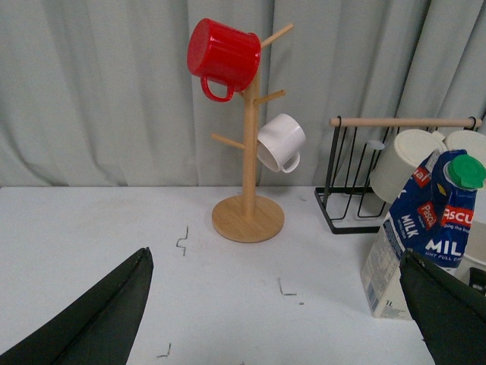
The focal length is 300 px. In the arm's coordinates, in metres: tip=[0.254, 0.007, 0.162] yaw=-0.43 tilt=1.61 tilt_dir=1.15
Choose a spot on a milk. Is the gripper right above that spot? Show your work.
Milk: pixel (422, 235)
Going straight down, the gripper lands: below the image
Error right in the image ≈ 0.179 m
Error up in the image ≈ 0.170 m
Image right, in the arm's axes = (cos(yaw), sin(yaw)) = (cos(-0.43), sin(-0.43)) = (0.909, -0.417)
Image up, in the arm's axes = (-sin(yaw), cos(yaw)) = (0.417, 0.909)
Move = error right · image right + error up · image up = 0.179 · (0.909, -0.417) + 0.170 · (0.417, 0.909) = (0.234, 0.080) m
Target = tip + move = (0.254, 0.007) + (0.234, 0.080) = (0.488, 0.087) m
Length of the move = √(0.234² + 0.080²) = 0.247 m
Lined up (within 0.02 m)? 0.247 ≥ 0.02, so no
